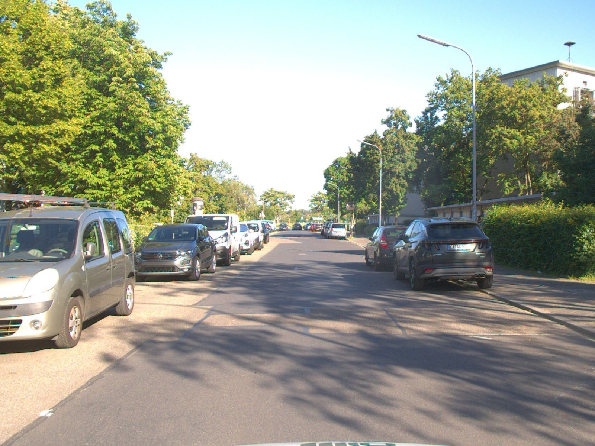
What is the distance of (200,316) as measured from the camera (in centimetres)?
1054

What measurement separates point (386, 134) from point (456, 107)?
7076 millimetres

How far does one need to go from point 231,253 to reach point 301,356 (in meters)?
16.1

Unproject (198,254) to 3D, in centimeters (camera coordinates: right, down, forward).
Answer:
(-272, 83, 1662)

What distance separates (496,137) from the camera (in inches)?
2037

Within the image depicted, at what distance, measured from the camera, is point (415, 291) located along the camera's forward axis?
14.0m

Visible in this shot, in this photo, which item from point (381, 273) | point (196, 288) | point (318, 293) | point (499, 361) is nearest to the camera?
point (499, 361)

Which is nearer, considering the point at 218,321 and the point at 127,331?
the point at 127,331

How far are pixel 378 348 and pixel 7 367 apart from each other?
4426 mm

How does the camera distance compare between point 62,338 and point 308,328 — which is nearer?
point 62,338

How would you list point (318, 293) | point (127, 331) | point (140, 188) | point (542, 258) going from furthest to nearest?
point (140, 188) → point (542, 258) → point (318, 293) → point (127, 331)

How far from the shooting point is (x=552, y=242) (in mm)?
17092

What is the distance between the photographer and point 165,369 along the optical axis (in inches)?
264

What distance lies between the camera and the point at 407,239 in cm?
1607

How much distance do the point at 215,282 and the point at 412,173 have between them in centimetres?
4529

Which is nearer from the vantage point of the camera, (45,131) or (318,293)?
(318,293)

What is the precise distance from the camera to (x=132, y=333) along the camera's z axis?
9.01 m

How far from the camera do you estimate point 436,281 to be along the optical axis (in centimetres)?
1418

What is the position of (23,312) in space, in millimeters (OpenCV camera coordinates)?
(-3185, 996, 7115)

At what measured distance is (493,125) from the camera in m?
49.7

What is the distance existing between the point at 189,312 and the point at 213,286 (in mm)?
4737

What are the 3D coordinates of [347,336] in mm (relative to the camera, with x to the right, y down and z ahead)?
(694, 1511, 8387)

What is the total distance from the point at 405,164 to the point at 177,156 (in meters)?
34.8
